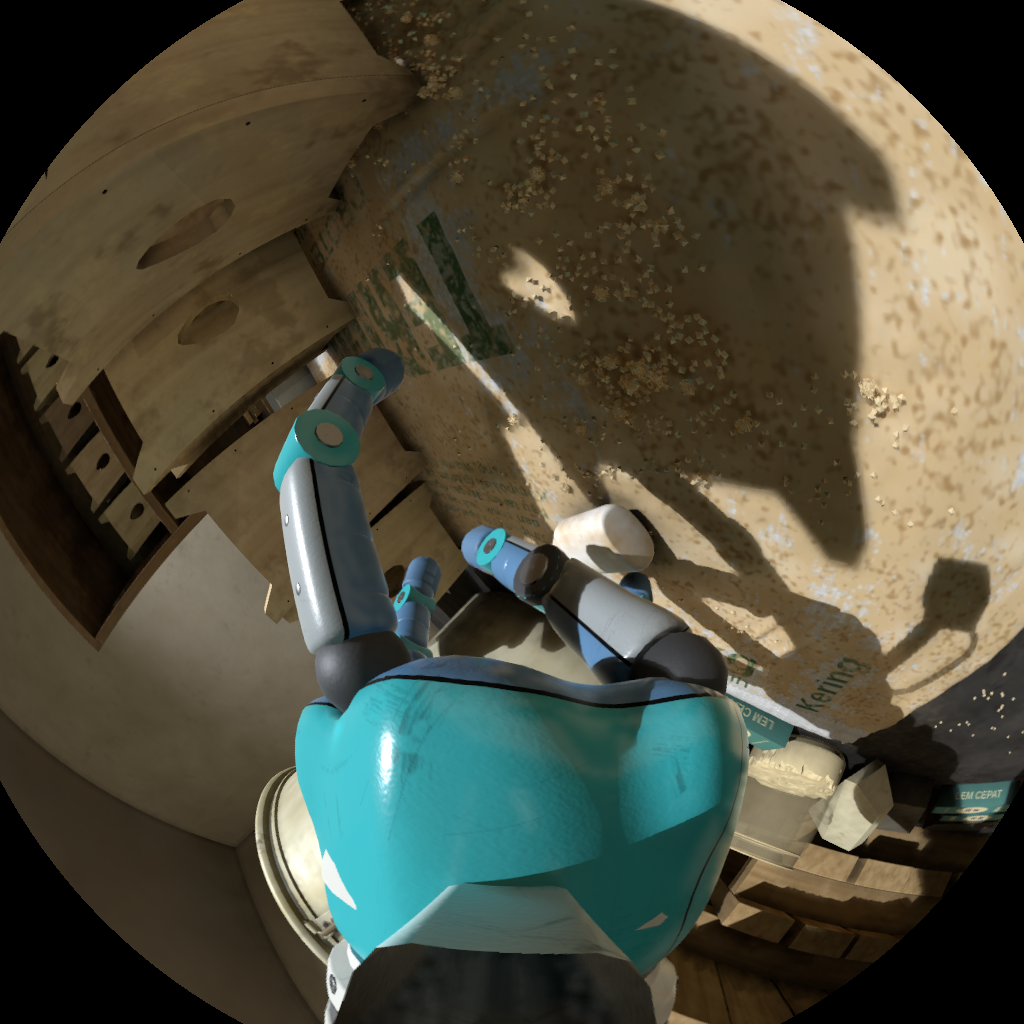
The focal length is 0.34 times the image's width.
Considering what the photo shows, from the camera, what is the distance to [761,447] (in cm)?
8.5

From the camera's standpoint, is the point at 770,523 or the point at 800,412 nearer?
the point at 800,412

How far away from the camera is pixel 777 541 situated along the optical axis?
10.0cm

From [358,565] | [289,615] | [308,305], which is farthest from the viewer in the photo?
[289,615]

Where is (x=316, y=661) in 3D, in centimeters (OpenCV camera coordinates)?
(-2.9, 2.3, 4.3)

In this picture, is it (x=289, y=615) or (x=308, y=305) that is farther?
(x=289, y=615)

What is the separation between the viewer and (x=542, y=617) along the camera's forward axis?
0.324 metres

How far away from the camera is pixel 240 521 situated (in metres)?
0.170

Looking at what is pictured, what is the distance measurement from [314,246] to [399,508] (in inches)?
8.38

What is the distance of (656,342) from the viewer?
8.8 cm

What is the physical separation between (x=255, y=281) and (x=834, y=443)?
270mm

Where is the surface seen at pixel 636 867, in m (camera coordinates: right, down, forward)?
(0.013, 0.038, 0.021)

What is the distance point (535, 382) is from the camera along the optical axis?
0.133 meters

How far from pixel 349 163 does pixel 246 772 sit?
243.9 cm

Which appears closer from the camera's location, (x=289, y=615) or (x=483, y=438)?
(x=483, y=438)

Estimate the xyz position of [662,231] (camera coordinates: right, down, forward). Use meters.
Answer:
(0.037, -0.069, 0.061)

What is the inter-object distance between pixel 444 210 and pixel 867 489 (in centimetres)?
16.8

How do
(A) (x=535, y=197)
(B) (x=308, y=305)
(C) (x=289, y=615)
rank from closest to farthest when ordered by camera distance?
(A) (x=535, y=197), (B) (x=308, y=305), (C) (x=289, y=615)

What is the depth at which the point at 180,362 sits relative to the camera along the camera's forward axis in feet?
0.369

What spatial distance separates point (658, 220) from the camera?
5.9cm

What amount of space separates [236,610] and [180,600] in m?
0.278

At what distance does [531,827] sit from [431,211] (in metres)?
0.164

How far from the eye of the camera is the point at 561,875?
0.019m
